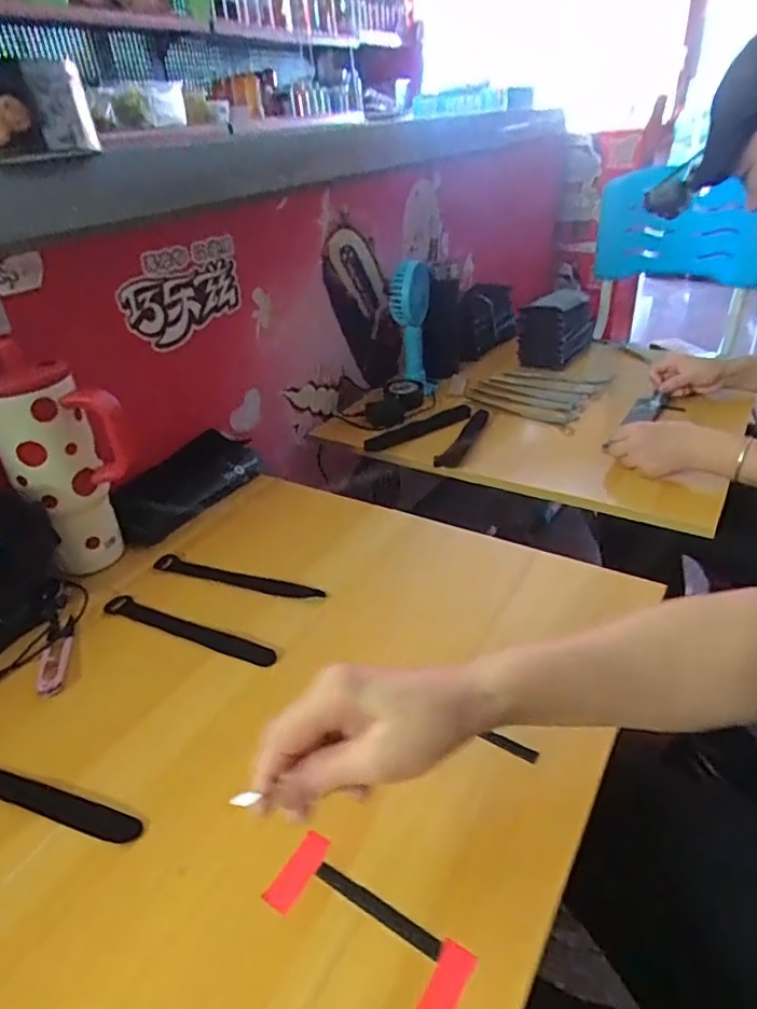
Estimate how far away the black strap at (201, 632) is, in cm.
56.1
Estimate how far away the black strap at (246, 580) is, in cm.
61.9
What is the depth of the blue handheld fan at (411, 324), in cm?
103.3
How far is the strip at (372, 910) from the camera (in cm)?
35.3
